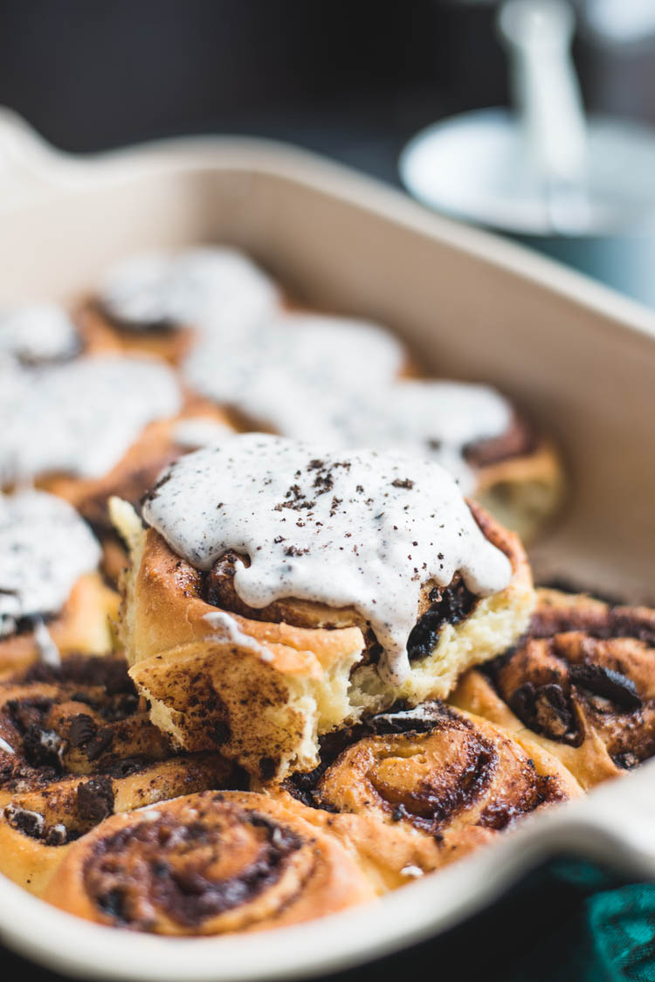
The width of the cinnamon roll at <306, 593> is 80 mm.
